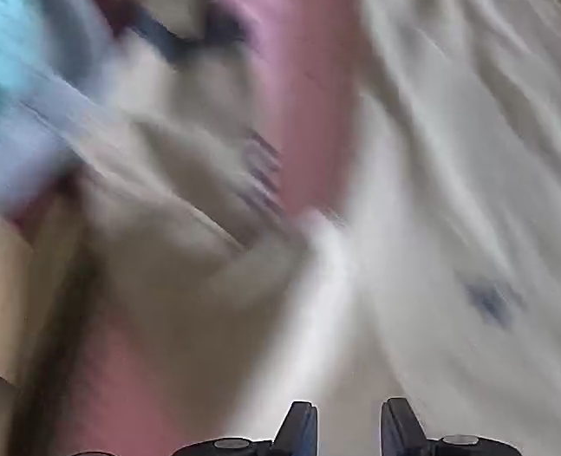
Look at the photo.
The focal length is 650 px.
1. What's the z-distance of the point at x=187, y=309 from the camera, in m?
approximately 0.292 m
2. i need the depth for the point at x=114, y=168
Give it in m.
approximately 0.338 m
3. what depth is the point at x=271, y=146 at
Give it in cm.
approximately 36.1 cm
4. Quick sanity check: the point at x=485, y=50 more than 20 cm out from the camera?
yes
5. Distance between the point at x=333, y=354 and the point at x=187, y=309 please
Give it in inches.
approximately 2.7 in
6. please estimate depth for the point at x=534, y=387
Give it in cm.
approximately 27.4 cm
